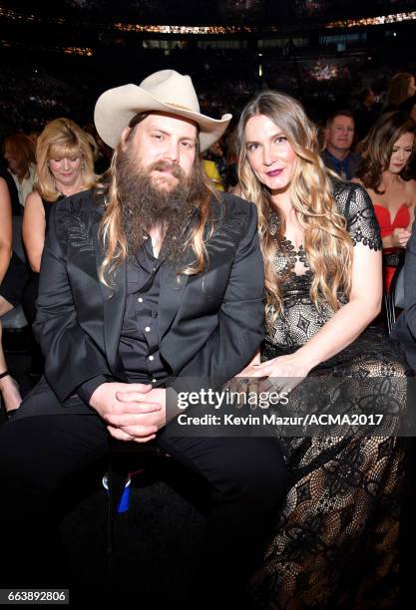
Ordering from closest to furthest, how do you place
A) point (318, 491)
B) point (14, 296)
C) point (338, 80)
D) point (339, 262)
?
point (318, 491), point (339, 262), point (14, 296), point (338, 80)

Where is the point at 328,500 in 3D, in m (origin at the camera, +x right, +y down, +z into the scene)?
(0.44, 0.72, 1.96)

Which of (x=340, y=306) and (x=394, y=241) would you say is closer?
(x=340, y=306)

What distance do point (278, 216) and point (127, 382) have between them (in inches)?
45.3

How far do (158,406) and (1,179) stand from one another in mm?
1900

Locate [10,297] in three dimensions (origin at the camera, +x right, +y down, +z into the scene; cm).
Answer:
(-126, -5, 341)

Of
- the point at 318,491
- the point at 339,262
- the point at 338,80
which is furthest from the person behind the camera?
the point at 338,80

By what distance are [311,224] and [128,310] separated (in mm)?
977

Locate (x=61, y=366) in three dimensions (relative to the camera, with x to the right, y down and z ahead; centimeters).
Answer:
(-57, 24, 208)

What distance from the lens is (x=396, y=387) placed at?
6.95 ft

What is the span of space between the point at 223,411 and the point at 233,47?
22.4 metres

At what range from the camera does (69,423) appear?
202 cm

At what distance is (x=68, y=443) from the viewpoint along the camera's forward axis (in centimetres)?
196

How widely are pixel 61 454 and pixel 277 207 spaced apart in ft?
5.14

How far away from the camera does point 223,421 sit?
202cm

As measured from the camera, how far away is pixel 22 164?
225 inches

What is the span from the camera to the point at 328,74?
1975 cm

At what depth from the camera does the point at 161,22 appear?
2177 centimetres

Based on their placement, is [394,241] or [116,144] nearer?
[116,144]

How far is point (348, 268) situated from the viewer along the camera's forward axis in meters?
2.46

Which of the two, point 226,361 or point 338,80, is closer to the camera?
point 226,361

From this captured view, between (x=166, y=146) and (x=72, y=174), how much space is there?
1.70 m

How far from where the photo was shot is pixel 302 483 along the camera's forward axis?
2014 millimetres
